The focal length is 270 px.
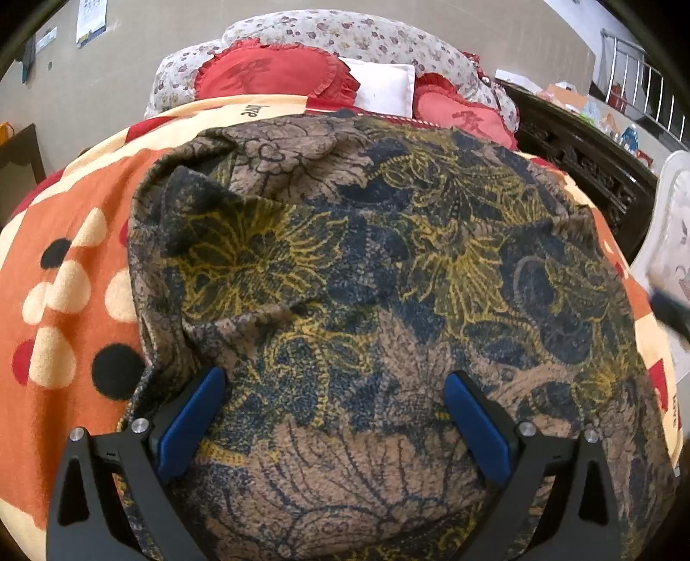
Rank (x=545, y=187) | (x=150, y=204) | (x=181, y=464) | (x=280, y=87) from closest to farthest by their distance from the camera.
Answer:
(x=181, y=464) → (x=150, y=204) → (x=545, y=187) → (x=280, y=87)

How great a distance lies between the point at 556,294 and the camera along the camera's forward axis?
127 millimetres

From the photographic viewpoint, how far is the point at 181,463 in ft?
0.198

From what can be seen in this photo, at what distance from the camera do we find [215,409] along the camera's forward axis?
0.287 feet

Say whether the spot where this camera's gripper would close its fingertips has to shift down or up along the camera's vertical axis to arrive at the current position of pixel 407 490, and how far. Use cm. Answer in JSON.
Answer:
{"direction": "down", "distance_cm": 3.4}

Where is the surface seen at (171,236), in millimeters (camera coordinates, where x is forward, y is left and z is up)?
(97, 71, 25)

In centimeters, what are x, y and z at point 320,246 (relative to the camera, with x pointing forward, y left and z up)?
(13.0, 0.7, 2.4)

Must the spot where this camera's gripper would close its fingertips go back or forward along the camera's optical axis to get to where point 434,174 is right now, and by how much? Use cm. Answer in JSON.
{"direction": "forward", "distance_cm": 2.8}

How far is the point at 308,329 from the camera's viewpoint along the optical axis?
0.108m

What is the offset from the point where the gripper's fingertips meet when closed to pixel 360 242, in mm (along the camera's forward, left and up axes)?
(3, -14, 61)

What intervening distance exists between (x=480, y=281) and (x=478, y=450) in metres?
0.094

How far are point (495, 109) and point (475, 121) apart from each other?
0.843 ft

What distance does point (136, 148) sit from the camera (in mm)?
158

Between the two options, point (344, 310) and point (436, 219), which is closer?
point (344, 310)

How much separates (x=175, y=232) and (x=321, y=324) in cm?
7.6

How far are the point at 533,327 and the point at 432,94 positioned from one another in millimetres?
820

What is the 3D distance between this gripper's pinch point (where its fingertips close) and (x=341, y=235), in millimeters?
65

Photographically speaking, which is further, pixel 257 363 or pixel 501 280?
pixel 501 280

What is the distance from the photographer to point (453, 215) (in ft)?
0.490

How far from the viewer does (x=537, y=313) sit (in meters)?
0.122

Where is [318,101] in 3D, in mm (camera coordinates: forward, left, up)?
(330, 25, 300)

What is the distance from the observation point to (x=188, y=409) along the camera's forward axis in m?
0.073

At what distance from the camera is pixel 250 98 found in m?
0.290

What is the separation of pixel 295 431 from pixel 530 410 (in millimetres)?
106

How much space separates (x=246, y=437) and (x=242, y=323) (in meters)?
0.046

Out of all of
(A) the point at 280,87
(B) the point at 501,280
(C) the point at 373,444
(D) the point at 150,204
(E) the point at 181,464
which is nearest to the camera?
(E) the point at 181,464

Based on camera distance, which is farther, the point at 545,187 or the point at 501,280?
the point at 545,187
